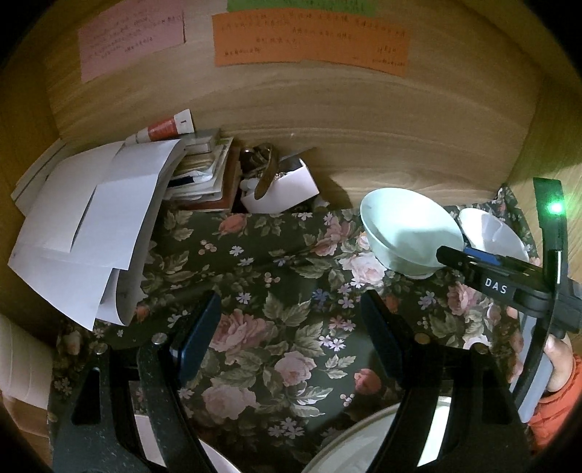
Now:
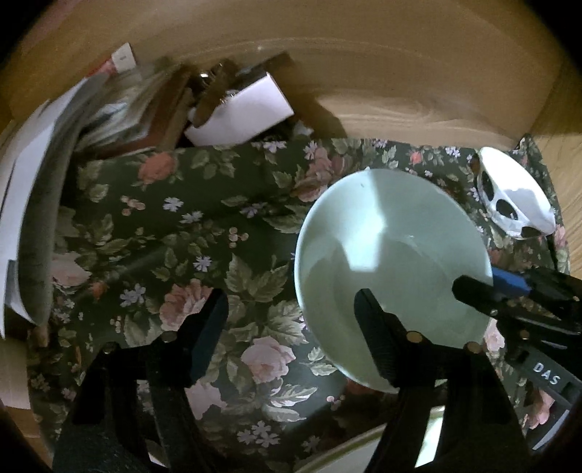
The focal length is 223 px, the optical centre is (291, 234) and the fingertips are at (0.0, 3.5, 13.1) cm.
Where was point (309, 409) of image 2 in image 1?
[326, 405]
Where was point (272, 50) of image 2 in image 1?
[301, 137]
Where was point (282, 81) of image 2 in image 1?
[309, 165]
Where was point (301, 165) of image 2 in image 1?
[321, 229]
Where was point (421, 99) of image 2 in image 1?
[409, 171]
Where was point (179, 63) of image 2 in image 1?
[231, 138]
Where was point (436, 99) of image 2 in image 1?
[422, 170]
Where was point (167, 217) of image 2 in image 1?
[229, 259]
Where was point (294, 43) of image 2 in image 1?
[317, 133]
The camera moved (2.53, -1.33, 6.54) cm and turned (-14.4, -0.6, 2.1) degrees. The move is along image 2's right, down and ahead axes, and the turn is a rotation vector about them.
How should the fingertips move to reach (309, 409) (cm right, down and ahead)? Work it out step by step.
Same point in image 1: (326, 405)
Lens distortion: large, but it has little effect on this depth
Without the rotation = (326, 405) rotated by (14.4, 0.6, -2.1) degrees = (328, 328)
Disparity in y = 328 - 409 = -81 px
Pixels from centre = 328 - 234 = 94 px
Depth = (focal length · move down - pixels from centre · move ahead) / disparity = (223 · (-1.33) - 94 · 6.54) / (-81) = (-296.59 - 614.76) / (-81) = -911.35 / (-81) = 11.3 cm
Right of the camera ≈ 1.2 cm
Down from the camera ≈ 11.5 cm
From the fingertips = (right, down, depth) - fingertips = (1.2, 11.5, 11.3) - (0.0, 3.5, 13.1) = (1.2, 8.0, -1.8) cm
Between the fingers? no
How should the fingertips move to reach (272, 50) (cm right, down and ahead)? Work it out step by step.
Same point in image 1: (301, 137)
Lens distortion: too large to triangulate
Depth by eye ≈ 14.3 cm
Right of the camera ≈ -1.7 cm
Down from the camera ≈ -15.9 cm
From the fingertips = (right, down, depth) - fingertips = (-1.7, -15.9, 14.3) - (0.0, 3.5, 13.1) = (-1.7, -19.4, 1.2) cm
Between the fingers? no
